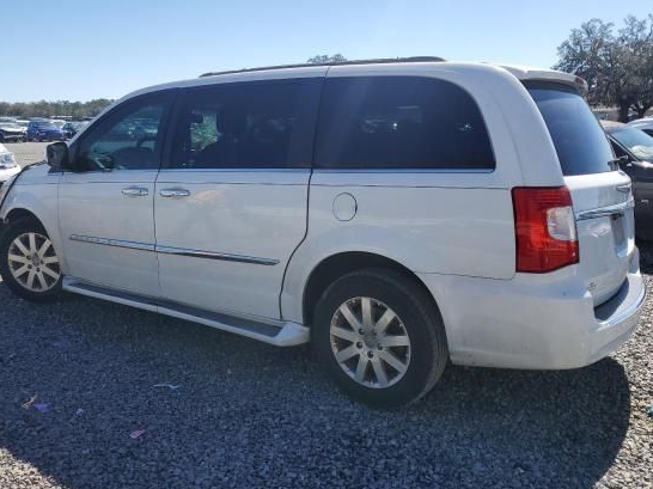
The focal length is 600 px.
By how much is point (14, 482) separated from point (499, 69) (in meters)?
3.12

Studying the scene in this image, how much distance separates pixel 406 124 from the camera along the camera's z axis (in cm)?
331

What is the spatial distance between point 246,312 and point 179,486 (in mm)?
1322

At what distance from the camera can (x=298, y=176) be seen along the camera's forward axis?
11.7 feet

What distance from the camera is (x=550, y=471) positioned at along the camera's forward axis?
2.90 m

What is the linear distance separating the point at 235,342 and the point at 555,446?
2.41 meters

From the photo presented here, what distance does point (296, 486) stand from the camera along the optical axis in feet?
9.24

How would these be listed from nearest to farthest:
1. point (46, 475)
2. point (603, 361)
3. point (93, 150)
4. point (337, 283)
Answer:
1. point (46, 475)
2. point (337, 283)
3. point (603, 361)
4. point (93, 150)

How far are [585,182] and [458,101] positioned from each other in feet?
2.57

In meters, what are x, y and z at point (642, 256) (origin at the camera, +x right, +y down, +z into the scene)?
(3.77, 0.14, 7.18)

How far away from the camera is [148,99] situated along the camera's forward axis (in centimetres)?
458

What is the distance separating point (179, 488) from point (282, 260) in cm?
141

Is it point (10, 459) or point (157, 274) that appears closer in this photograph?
point (10, 459)

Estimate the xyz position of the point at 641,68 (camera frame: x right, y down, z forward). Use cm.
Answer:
(2090, -1166, 4003)

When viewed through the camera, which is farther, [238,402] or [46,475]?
[238,402]

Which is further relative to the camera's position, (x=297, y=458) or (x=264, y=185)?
(x=264, y=185)

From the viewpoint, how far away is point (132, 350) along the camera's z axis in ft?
14.6

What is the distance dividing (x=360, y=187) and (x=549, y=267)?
107 cm

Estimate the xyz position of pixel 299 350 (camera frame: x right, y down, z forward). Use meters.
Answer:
(-0.20, 0.78, 4.41)

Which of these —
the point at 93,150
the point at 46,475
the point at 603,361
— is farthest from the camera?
the point at 93,150

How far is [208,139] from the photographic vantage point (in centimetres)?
417

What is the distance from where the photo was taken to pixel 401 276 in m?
3.27

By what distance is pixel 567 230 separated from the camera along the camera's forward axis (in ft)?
9.56
